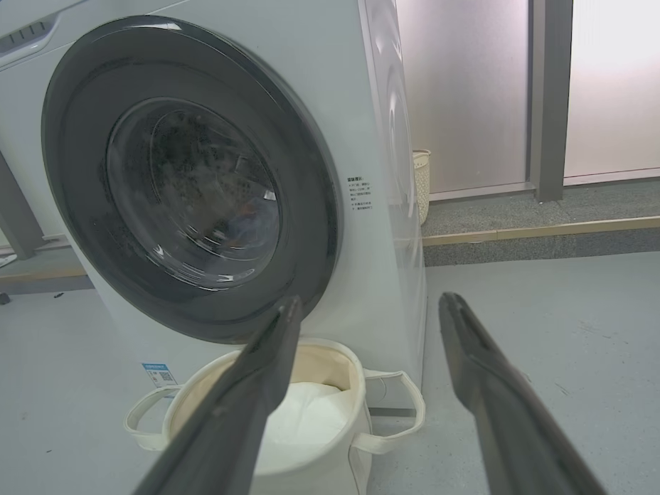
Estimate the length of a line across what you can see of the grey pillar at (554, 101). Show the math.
Real size ≈ 11.3 cm
Edge pixels: (531, 101), (568, 101)
Size in the image = 568 − 531 = 37 px
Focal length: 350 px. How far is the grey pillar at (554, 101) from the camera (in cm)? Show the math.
Depth = focal length × real size ÷ size in the image = 350 × 11.3 ÷ 37 = 106.9 cm
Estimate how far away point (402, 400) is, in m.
0.641
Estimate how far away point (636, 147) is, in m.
1.218
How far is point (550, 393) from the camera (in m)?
0.672
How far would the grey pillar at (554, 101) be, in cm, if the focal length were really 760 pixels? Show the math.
Depth = focal length × real size ÷ size in the image = 760 × 11.3 ÷ 37 = 232.1 cm
